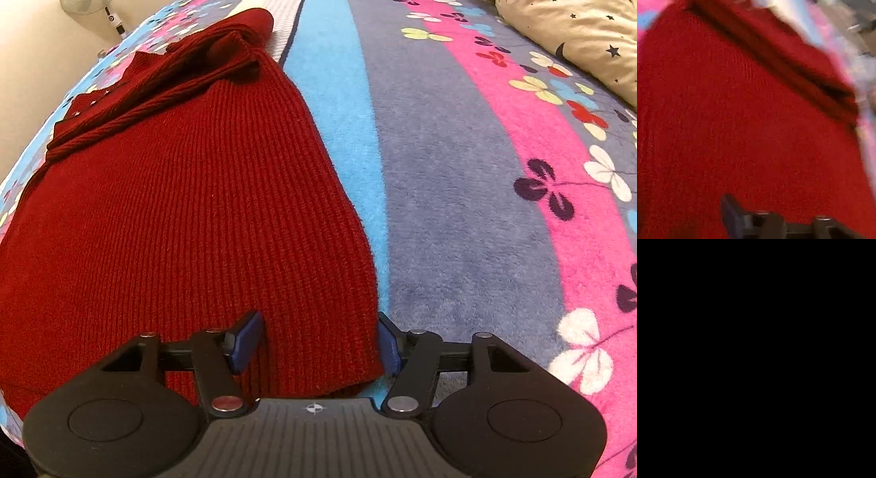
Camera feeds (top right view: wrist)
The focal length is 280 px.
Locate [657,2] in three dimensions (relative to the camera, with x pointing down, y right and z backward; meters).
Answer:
(-0.154, -0.120, -0.320)

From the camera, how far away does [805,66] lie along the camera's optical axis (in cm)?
46.5

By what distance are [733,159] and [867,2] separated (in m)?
2.371

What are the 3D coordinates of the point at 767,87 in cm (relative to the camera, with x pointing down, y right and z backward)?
(-4.4, 1.7, -38.0)

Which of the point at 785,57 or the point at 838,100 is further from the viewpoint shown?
the point at 838,100

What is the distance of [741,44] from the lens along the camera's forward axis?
0.387 m

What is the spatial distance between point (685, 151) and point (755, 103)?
14.3cm

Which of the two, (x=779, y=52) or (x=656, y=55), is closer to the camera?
(x=656, y=55)

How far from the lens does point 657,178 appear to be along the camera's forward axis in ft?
0.570

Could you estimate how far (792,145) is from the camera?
345 mm

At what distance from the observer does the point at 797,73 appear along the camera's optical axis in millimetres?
455

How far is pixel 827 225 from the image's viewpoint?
0.313 ft

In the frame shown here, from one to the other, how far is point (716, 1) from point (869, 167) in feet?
1.766

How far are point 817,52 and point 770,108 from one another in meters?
0.298

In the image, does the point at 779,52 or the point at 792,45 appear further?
the point at 792,45

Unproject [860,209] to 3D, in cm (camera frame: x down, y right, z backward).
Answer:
(14.3, 18.2, -42.3)

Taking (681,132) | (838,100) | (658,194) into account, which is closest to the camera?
(658,194)

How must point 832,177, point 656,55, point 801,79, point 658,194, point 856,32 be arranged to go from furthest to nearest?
point 856,32, point 801,79, point 832,177, point 656,55, point 658,194

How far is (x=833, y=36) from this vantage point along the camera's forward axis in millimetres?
1441

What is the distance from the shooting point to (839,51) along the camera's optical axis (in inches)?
51.38

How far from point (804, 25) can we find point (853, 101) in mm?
527

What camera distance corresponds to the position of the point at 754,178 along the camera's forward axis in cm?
25.4

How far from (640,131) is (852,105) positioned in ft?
1.519
